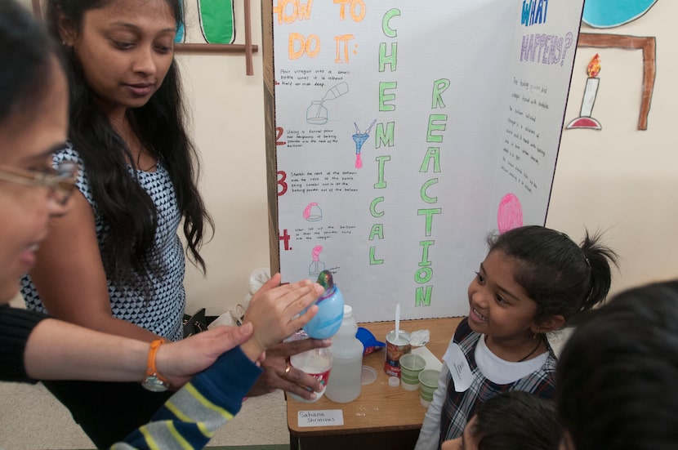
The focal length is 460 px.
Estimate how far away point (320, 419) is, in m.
1.125
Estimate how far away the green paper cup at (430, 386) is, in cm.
118.1
